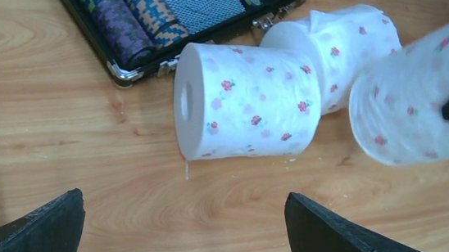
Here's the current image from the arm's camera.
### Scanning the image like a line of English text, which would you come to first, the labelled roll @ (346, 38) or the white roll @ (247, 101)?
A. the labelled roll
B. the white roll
B.

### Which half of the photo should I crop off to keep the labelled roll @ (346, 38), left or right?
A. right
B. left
B.

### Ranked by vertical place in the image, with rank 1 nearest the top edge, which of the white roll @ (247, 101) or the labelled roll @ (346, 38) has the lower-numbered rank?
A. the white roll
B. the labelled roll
B.

